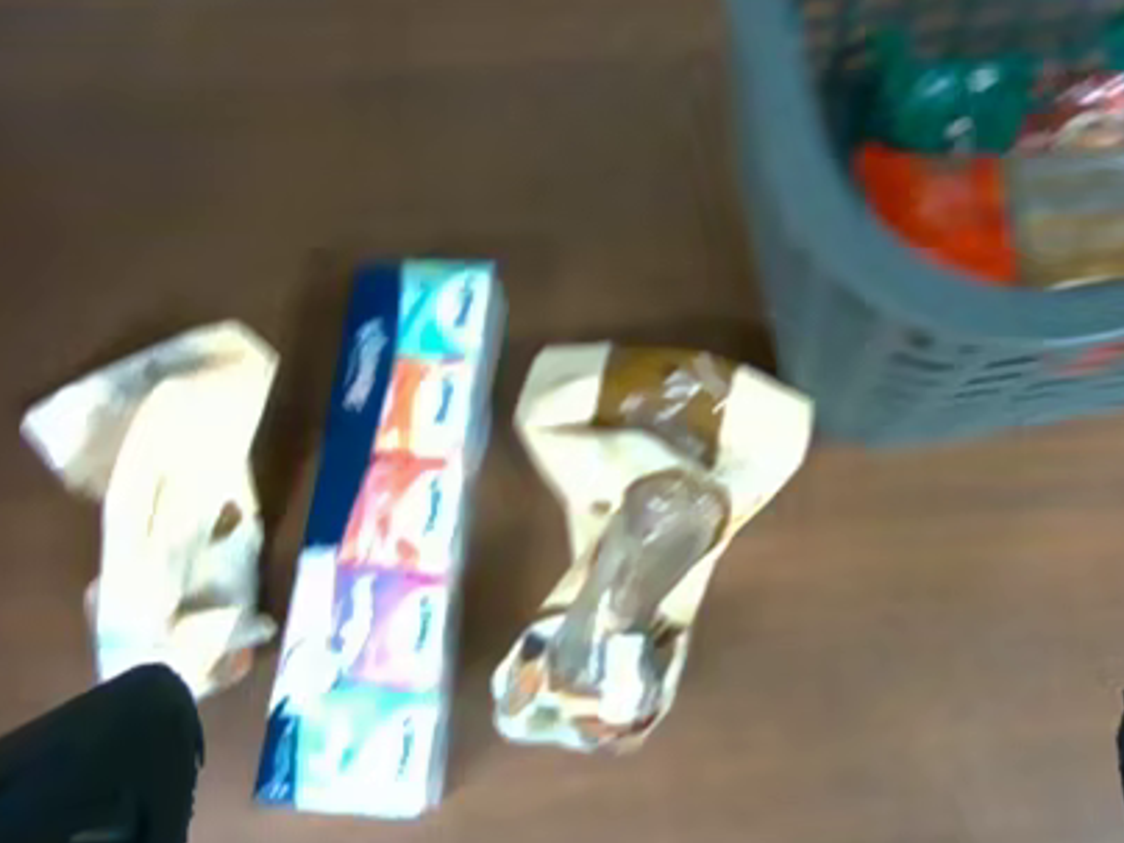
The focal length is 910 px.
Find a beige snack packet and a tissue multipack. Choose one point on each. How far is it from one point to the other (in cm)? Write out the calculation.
Beige snack packet: at (666, 432), depth ~ 45.7 cm
Tissue multipack: at (357, 716), depth ~ 39.8 cm
Gap across the image ~ 18.3 cm
Depth gap = 45.7 - 39.8 = 5.9 cm
Total distance = sqrt(gap across the image**2 + depth gap**2) = sqrt(18.3**2 + 5.9**2) = 19.2 cm
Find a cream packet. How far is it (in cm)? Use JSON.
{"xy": [140, 432], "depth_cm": 43.4}
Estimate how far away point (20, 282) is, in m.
0.529
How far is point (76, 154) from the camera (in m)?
0.560
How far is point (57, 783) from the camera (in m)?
0.073
